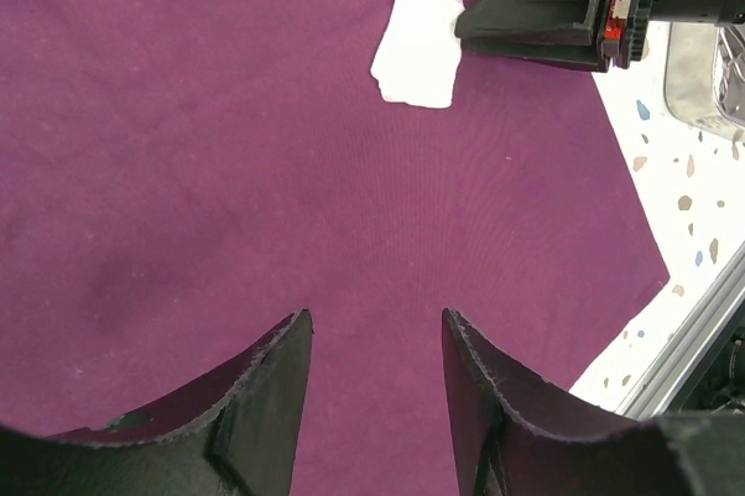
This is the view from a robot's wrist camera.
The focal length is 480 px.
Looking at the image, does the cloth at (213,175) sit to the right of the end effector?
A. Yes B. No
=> B. No
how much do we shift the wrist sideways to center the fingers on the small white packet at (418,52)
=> Right 0.019 m.
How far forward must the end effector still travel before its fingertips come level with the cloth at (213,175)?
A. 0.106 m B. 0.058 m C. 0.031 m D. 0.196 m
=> A. 0.106 m
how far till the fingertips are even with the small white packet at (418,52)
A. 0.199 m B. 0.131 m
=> A. 0.199 m
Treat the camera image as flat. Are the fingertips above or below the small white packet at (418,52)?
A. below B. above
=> A. below
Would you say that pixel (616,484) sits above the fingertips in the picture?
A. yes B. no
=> B. no
